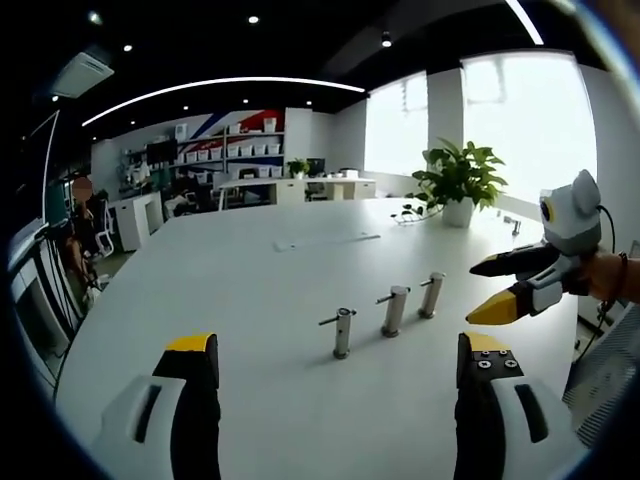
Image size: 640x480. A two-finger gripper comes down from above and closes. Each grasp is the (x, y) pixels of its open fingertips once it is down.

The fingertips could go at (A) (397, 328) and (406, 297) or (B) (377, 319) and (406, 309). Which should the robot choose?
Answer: A

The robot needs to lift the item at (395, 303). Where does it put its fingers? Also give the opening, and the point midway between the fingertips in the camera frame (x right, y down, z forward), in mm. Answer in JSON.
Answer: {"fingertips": [[362, 313], [419, 307]], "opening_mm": 74, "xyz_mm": [70, 80, 234]}

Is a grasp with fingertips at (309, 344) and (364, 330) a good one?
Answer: Yes

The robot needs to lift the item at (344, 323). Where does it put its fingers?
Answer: [[321, 326], [359, 346]]

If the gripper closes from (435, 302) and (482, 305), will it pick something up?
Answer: No

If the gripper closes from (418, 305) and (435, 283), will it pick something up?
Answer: Yes

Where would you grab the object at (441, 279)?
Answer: [[403, 291], [453, 296]]

